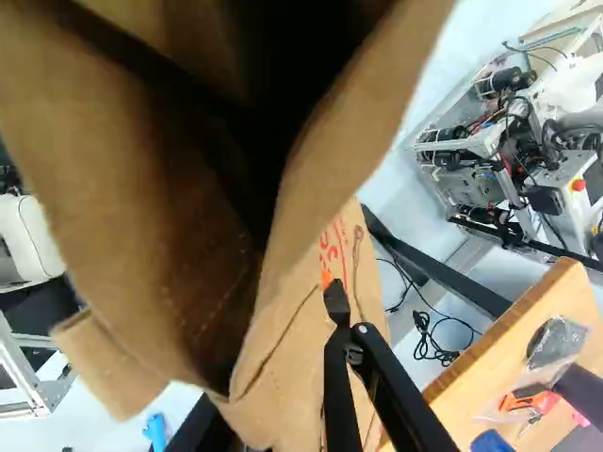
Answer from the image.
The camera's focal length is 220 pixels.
<question>Which is closer to the camera if you compare the surface at (507,199) and the table seen at (499,344)?</question>
<answer>the table seen at (499,344)</answer>
<question>Which is closer to the camera if you compare the surface at (426,137) and the surface at (407,295)?</question>
<answer>the surface at (426,137)</answer>
<question>Which is closer to the camera if you compare the surface at (446,232) and the surface at (471,433)?</question>
<answer>the surface at (471,433)</answer>
